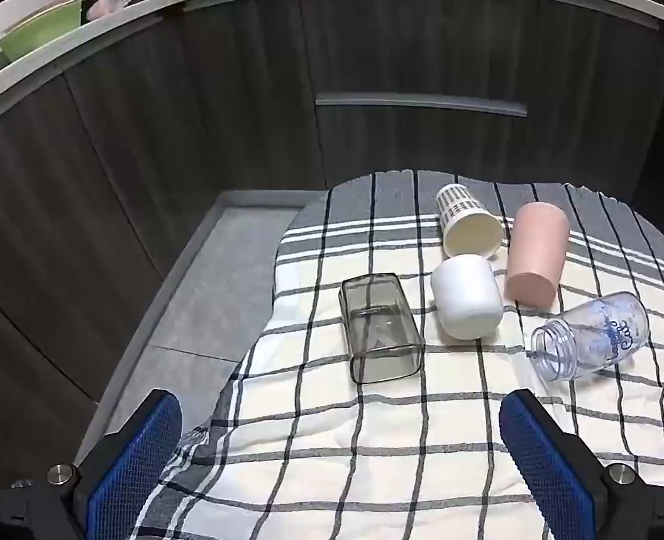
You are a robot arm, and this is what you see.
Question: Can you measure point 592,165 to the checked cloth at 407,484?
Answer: 1078 mm

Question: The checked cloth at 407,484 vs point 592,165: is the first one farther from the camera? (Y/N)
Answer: N

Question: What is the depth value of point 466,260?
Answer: 365 mm

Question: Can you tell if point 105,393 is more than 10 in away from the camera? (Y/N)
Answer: Y

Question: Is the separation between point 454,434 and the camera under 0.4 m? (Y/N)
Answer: Y

